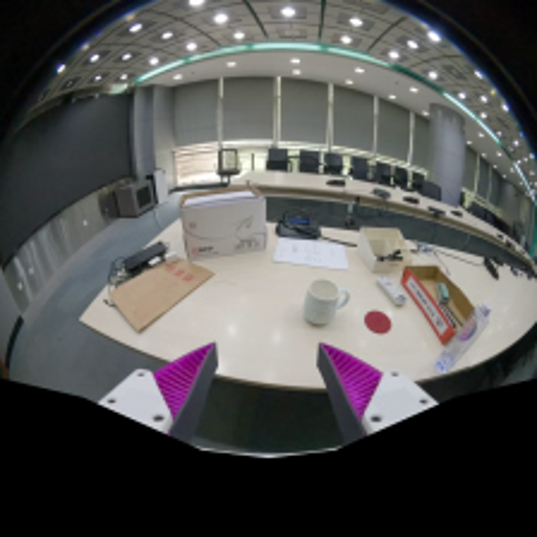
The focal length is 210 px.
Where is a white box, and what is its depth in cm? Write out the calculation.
Location: (224, 224)
Edge pixels: (182, 229), (265, 219)
Size in pixels = √((265 − 182)² + (229 − 219)²) = 84 px
True size ≈ 31.3 cm
Distance = focal length × true size / size in pixels = 210 × 31.3 / 84 = 78.2 cm
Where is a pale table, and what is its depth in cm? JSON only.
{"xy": [240, 308], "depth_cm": 59.4}
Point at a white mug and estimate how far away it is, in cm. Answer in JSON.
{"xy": [324, 300], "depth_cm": 48.3}
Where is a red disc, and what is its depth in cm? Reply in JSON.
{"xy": [379, 320], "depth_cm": 54.8}
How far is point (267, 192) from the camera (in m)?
1.987
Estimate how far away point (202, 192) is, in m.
0.845
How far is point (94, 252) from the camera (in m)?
2.350
